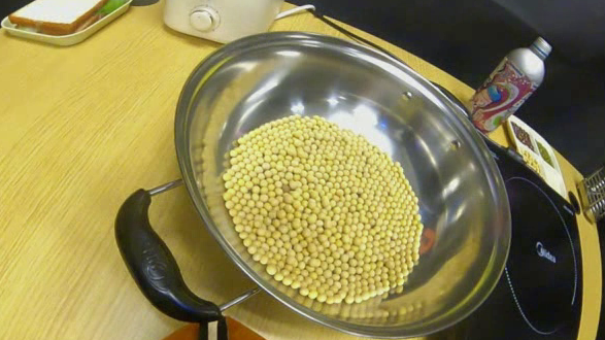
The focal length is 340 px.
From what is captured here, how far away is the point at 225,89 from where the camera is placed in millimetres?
225

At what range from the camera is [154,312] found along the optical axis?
6.25 inches

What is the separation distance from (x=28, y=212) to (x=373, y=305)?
24.2cm

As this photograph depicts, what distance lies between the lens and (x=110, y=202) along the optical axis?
18.8cm

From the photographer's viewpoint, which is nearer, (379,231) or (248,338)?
(248,338)

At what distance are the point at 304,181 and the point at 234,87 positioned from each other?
9.6cm

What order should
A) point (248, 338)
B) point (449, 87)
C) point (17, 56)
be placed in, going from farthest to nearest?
1. point (449, 87)
2. point (17, 56)
3. point (248, 338)

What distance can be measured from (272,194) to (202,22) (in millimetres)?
220

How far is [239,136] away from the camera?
254mm

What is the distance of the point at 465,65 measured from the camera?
616 millimetres

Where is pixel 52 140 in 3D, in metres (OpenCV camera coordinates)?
(-0.186, -0.029, 0.196)

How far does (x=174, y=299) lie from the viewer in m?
0.119

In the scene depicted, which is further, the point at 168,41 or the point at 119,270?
the point at 168,41

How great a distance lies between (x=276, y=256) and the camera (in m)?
0.208

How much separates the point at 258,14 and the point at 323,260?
274 millimetres

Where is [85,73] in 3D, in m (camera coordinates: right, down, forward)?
(-0.197, -0.108, 0.248)

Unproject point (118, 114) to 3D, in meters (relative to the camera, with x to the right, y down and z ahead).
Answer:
(-0.146, -0.054, 0.233)

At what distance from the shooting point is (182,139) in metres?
0.158

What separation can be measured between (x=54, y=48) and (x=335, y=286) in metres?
0.369

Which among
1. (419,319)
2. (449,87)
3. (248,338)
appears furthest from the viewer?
(449,87)

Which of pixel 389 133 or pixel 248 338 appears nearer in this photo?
pixel 248 338

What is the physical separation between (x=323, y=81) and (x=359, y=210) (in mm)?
129

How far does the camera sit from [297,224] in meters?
0.229
